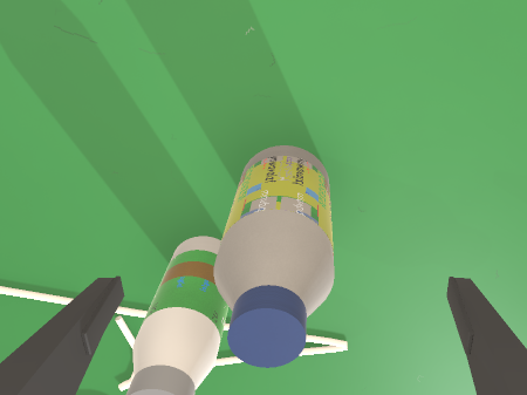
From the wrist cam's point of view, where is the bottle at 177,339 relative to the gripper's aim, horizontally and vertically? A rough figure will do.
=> I'd say 64 mm left and 101 mm down.
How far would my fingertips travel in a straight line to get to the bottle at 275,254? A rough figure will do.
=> roughly 83 mm
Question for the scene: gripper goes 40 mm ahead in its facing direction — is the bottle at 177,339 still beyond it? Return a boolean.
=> True
